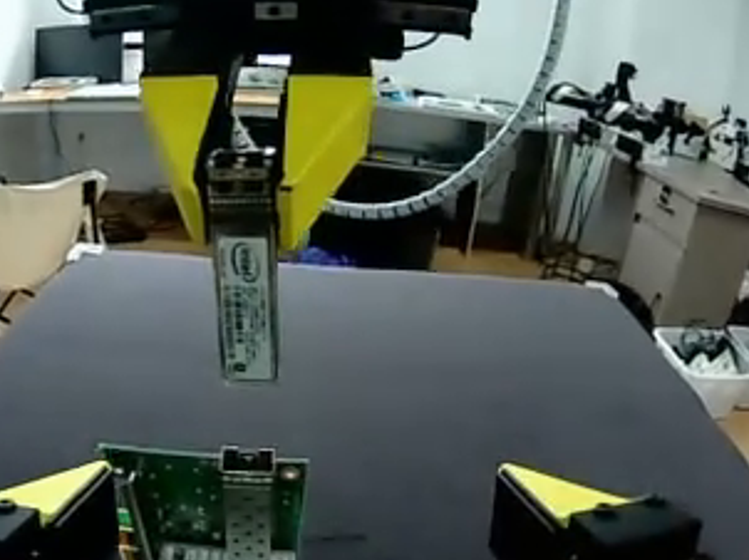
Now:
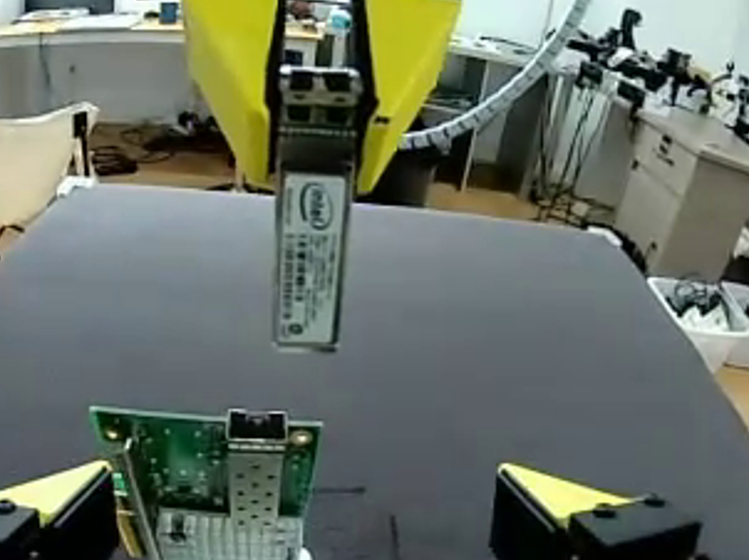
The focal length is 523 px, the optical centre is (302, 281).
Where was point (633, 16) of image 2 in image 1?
[628, 68]
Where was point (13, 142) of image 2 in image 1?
[24, 207]
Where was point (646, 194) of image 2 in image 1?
[648, 245]
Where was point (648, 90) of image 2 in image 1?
[646, 142]
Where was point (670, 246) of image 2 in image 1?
[675, 295]
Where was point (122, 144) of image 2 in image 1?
[131, 213]
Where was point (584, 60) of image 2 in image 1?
[582, 117]
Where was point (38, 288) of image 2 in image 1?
[48, 345]
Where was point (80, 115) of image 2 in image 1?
[90, 182]
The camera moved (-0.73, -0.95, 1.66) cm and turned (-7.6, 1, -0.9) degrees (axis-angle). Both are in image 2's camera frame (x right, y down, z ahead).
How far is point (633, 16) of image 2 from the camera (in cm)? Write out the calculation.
Same point in image 1: (628, 68)
Lens distortion: too large to triangulate
Estimated depth ≈ 163.1 cm
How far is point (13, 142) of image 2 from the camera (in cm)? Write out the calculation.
Same point in image 1: (24, 207)
Lens distortion: too large to triangulate
Estimated depth ≈ 112.0 cm
